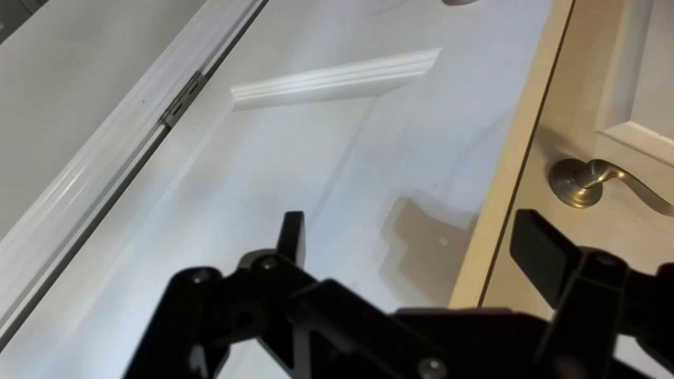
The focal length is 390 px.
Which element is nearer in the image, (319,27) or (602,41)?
(319,27)

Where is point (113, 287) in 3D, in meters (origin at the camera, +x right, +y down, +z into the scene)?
(-0.221, 0.095, 0.378)

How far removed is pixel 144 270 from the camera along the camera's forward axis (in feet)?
1.203

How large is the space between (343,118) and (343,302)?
0.822 ft

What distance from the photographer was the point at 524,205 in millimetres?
499

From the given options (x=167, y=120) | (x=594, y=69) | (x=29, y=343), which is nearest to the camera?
(x=29, y=343)

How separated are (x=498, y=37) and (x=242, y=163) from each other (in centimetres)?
24.9

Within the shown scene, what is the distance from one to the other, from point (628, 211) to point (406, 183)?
16.66 inches

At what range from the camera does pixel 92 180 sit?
1.573 ft

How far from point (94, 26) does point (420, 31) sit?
21.05 inches

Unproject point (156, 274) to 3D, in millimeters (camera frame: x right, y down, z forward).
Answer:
(-168, 77, 354)

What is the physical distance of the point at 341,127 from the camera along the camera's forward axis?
12.62 inches

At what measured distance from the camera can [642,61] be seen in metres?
0.607

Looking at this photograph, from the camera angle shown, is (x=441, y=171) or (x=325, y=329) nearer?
(x=325, y=329)

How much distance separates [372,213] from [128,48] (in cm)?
53.7

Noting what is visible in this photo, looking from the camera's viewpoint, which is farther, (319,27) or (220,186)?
(319,27)

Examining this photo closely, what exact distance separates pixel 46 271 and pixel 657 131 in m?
0.820

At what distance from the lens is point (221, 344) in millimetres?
109

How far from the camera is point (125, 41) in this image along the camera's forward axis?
0.592 metres

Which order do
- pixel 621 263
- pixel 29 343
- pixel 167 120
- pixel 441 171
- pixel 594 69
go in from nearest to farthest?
pixel 621 263
pixel 441 171
pixel 29 343
pixel 167 120
pixel 594 69

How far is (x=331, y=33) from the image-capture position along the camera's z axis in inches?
17.21

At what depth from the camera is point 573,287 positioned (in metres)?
0.097

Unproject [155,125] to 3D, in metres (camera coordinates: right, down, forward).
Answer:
(-0.247, -0.088, 0.517)
